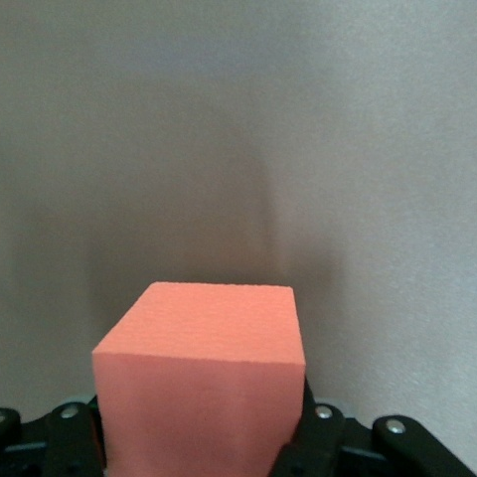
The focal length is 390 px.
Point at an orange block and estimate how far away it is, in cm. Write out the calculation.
Pixel: (199, 370)
Opposite edges: (95, 379), (303, 379)
Apparent size = 303 - 95 = 208 px
True size ≈ 5.8 cm
Depth = focal length × true size / apparent size = 390 × 5.8 / 208 = 10.9 cm
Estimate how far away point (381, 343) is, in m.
0.16
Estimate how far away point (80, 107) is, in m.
0.17
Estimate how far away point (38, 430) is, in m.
0.11
